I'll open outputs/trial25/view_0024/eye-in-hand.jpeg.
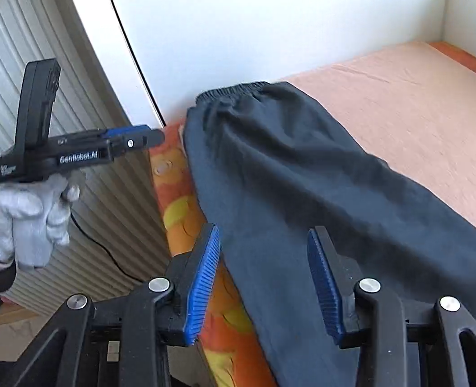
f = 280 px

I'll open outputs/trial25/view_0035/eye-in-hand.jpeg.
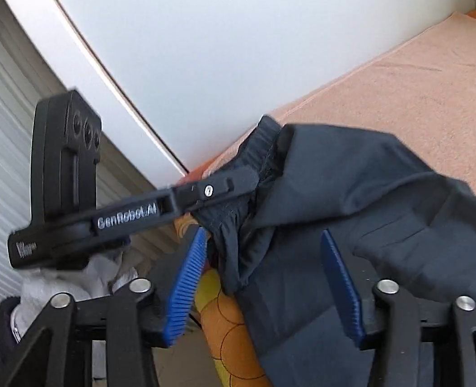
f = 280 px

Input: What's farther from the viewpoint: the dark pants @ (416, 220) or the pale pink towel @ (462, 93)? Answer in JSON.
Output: {"answer": "pale pink towel"}
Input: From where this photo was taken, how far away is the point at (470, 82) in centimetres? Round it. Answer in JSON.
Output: {"answer_cm": 20}
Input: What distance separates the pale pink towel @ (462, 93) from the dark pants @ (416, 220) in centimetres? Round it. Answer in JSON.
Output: {"answer_cm": 17}
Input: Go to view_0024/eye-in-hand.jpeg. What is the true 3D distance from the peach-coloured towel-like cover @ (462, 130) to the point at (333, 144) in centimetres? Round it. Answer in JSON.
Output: {"answer_cm": 19}
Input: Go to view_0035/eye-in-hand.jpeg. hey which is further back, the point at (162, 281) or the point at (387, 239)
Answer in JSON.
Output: {"answer": "point at (387, 239)"}
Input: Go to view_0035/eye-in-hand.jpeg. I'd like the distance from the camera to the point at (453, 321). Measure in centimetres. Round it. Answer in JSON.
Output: {"answer_cm": 6}
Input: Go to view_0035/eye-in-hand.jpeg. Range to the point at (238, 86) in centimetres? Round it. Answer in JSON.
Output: {"answer_cm": 25}
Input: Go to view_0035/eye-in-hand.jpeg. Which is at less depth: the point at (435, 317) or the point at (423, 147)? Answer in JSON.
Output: {"answer": "point at (435, 317)"}
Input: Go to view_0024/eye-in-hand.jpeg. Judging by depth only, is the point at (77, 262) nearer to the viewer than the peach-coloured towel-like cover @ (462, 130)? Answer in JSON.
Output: {"answer": false}
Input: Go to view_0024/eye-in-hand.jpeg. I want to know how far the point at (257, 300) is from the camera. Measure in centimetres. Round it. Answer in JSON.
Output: {"answer_cm": 20}
